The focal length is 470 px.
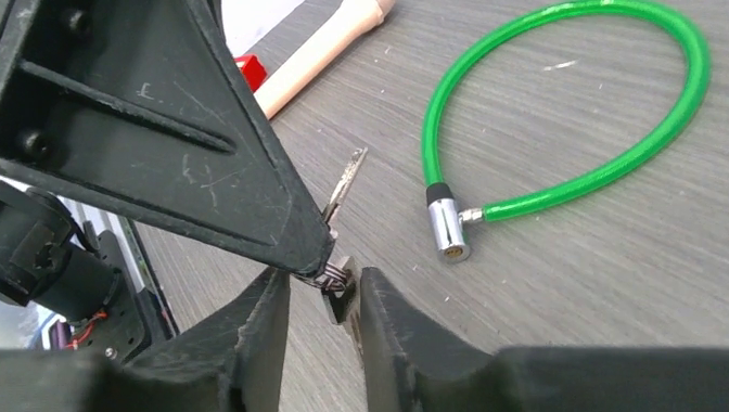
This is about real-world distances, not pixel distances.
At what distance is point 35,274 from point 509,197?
0.38 metres

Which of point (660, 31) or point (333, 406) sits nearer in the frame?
point (333, 406)

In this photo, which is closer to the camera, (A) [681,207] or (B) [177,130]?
(B) [177,130]

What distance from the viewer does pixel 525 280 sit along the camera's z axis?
11.36 inches

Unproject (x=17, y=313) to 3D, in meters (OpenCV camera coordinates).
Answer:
(-0.404, 0.126, 0.510)

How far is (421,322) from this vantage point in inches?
3.83

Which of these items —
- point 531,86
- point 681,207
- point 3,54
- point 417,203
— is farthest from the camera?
point 531,86

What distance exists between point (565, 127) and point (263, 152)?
0.948ft

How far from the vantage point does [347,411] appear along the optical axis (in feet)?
0.93

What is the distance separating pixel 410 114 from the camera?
42.8 centimetres

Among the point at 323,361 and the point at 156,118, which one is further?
the point at 323,361

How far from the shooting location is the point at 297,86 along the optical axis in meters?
0.52

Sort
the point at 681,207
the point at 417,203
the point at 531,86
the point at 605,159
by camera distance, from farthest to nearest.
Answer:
the point at 531,86 → the point at 417,203 → the point at 605,159 → the point at 681,207

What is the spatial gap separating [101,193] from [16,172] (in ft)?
0.06

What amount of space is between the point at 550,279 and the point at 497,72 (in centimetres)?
20.3

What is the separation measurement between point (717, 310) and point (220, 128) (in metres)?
0.25

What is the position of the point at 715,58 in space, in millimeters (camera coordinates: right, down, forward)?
(231, -98, 329)

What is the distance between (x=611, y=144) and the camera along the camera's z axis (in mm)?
321

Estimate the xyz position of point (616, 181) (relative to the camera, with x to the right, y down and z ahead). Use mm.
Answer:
(156, -15, 303)

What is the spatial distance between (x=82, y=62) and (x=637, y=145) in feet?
1.00

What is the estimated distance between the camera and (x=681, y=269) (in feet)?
0.84

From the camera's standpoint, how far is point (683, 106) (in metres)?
0.30

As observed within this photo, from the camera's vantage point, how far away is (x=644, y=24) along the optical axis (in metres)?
0.37
